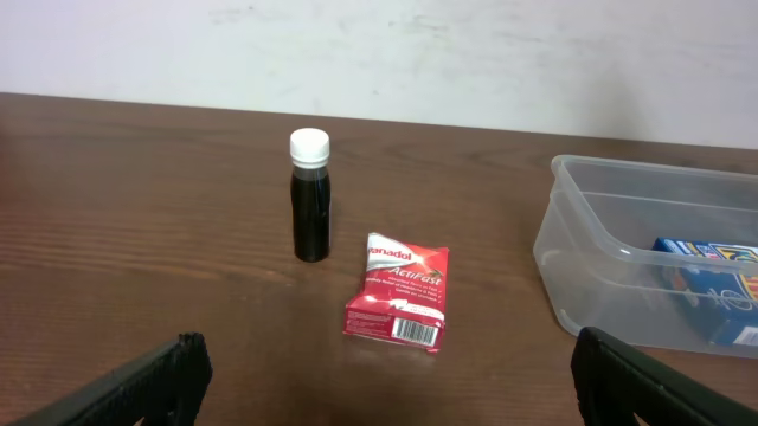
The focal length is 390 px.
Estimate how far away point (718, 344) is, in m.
0.284
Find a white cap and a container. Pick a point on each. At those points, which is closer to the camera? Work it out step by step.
White cap: pixel (309, 140), depth ≈ 28.9 cm
Container: pixel (624, 202), depth ≈ 33.5 cm
Compare the depths: 28.9 < 33.5
Closer to the camera: white cap
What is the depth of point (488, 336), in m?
0.296
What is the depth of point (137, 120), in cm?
51.0
